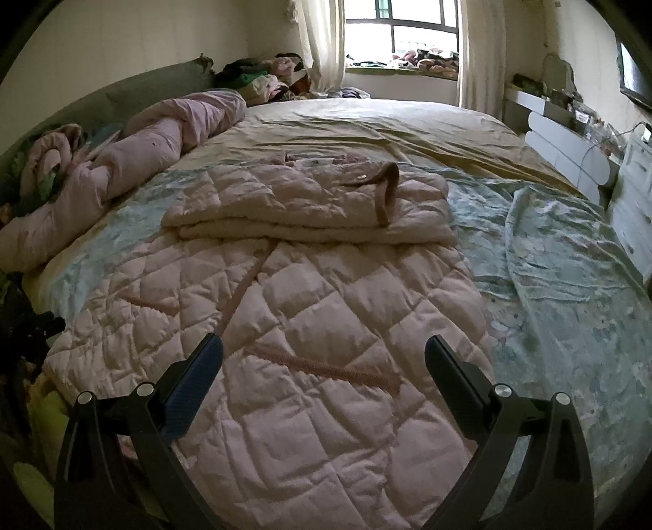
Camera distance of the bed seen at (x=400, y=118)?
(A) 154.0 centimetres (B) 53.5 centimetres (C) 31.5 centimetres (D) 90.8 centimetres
D
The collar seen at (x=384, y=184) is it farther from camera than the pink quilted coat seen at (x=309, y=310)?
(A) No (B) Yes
B
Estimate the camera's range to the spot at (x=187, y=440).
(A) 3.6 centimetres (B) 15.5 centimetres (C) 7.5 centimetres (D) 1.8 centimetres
B
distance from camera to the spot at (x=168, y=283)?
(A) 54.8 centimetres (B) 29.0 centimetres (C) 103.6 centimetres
B
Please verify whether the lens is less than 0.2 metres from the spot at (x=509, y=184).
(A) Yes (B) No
B
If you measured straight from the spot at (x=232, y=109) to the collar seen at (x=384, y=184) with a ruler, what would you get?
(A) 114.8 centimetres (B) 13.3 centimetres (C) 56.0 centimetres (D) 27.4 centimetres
A
